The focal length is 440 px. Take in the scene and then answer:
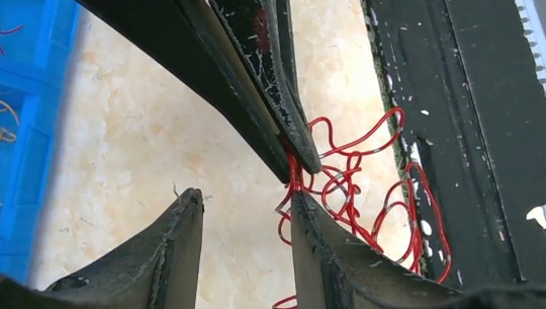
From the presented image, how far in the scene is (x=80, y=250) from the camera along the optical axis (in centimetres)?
40.1

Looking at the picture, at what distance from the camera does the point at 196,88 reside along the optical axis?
12.3 cm

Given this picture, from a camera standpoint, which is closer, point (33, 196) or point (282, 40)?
point (282, 40)

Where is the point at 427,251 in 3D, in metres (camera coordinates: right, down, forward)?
(0.122, 0.077, 0.356)

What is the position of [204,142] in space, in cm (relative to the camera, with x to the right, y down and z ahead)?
(-6.4, -1.1, 40.2)

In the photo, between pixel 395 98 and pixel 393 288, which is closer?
pixel 393 288

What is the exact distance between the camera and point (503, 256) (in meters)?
0.343

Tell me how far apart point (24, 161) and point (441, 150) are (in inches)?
13.99

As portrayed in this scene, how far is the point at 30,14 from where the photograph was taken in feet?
1.505

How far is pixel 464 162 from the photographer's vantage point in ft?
1.187

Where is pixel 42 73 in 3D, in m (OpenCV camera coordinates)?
(-0.209, -0.074, 0.381)

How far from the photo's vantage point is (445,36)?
0.382m

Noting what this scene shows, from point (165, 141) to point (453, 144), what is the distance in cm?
25.3

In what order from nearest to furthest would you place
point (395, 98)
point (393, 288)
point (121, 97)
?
point (393, 288), point (395, 98), point (121, 97)

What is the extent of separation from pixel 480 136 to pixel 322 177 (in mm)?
132

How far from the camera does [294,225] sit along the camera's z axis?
0.132 m

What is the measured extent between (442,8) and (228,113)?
324 millimetres

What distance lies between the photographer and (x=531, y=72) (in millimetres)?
363

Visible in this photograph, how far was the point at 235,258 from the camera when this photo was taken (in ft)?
1.240

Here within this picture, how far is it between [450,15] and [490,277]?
0.216m

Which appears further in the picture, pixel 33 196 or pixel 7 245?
pixel 33 196

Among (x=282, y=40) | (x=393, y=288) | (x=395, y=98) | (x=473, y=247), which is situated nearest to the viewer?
(x=393, y=288)
